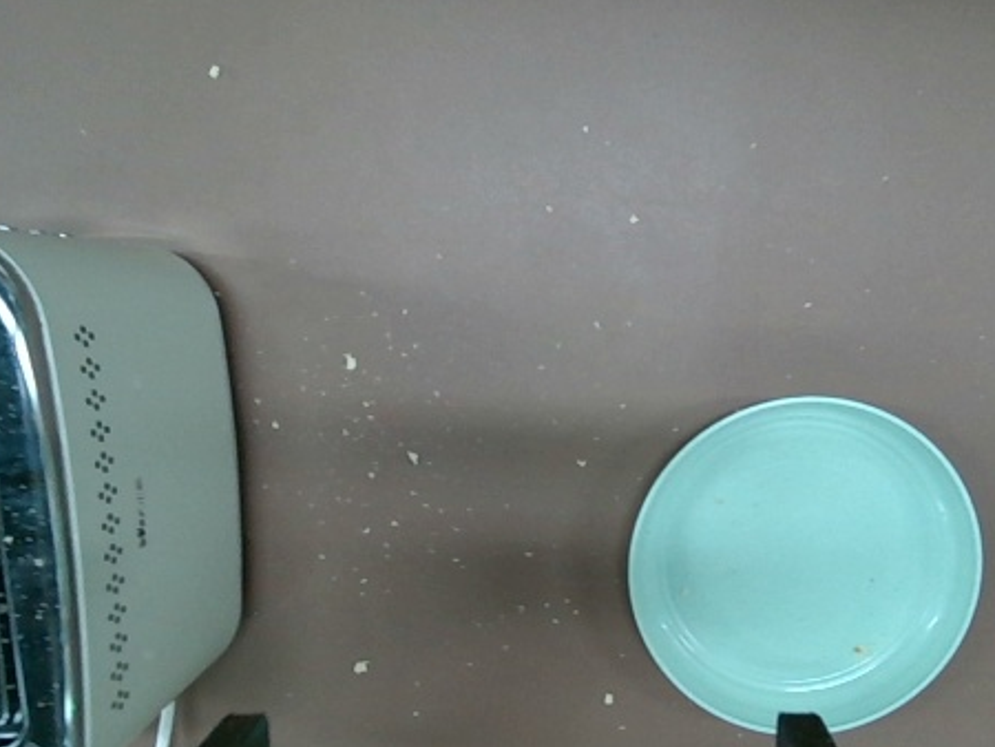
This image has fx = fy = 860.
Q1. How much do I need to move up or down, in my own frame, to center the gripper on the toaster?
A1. up 1 millimeter

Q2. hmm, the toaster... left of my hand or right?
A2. left

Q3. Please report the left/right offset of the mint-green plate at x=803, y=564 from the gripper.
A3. right 140 millimeters

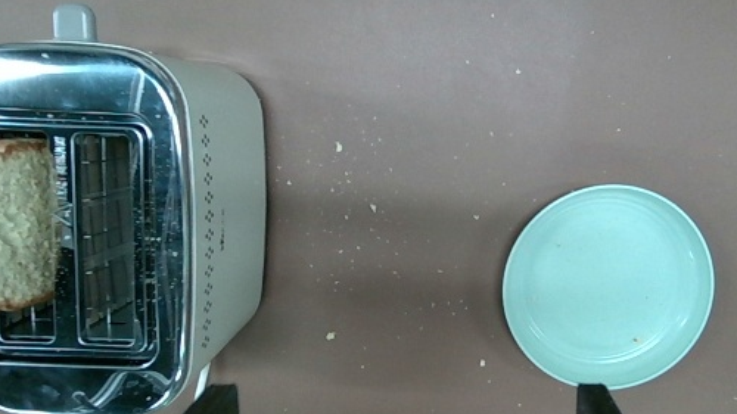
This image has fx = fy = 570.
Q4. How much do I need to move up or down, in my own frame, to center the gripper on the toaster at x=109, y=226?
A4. up 13 millimeters

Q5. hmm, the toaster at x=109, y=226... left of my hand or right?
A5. left

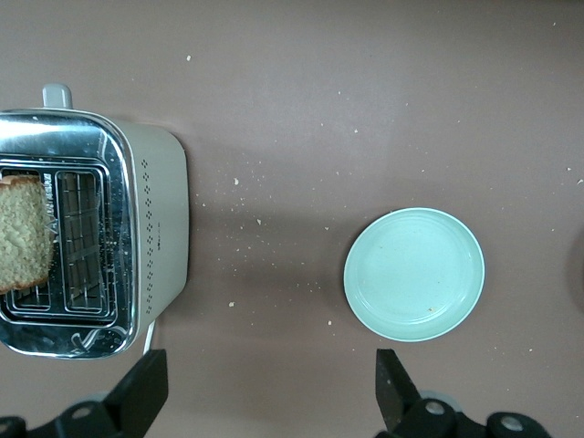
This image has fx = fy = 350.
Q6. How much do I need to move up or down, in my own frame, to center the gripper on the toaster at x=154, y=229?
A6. up 36 millimeters

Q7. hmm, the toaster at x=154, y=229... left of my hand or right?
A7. left

